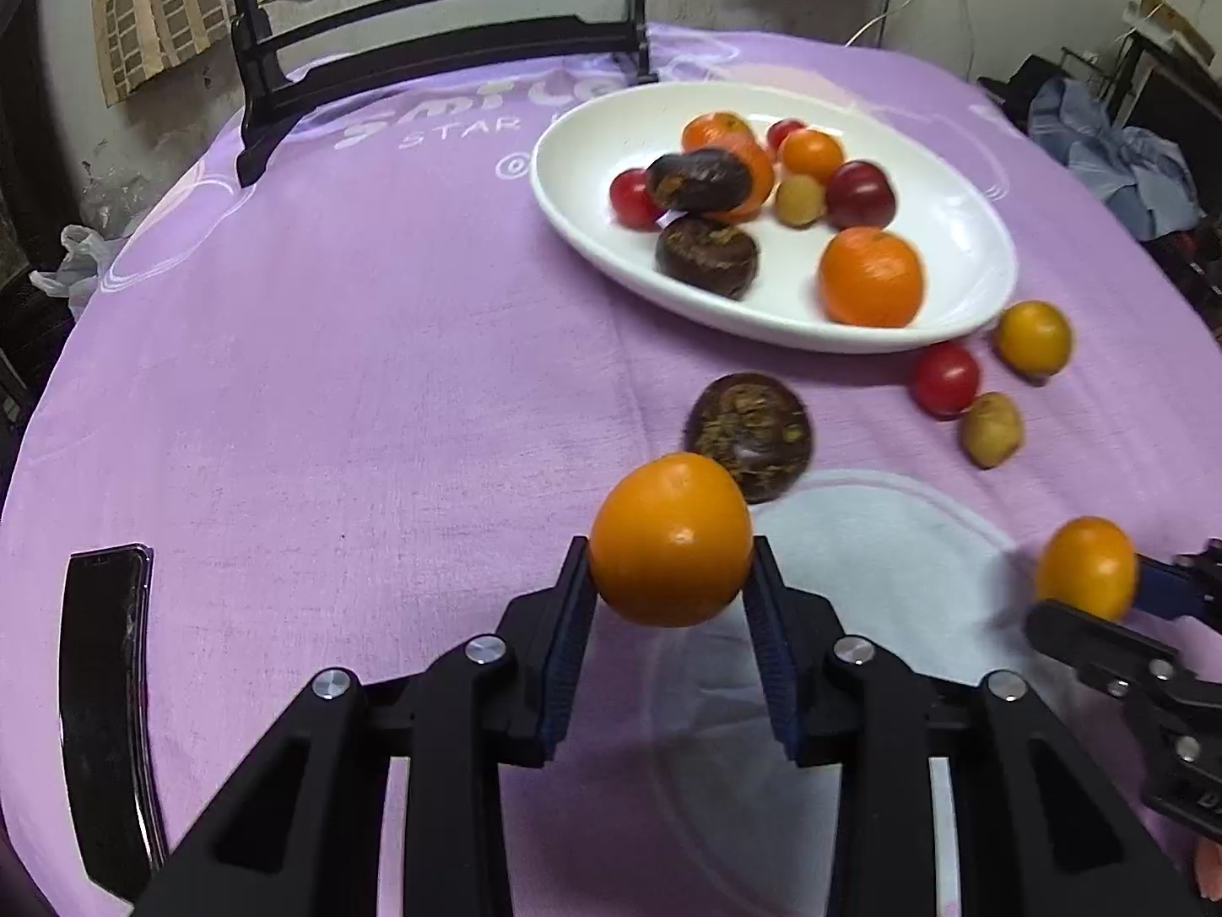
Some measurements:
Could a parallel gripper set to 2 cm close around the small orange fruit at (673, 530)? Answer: No.
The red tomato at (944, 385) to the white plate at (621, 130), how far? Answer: 23.3 cm.
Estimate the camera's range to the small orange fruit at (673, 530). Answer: 10.0 cm.
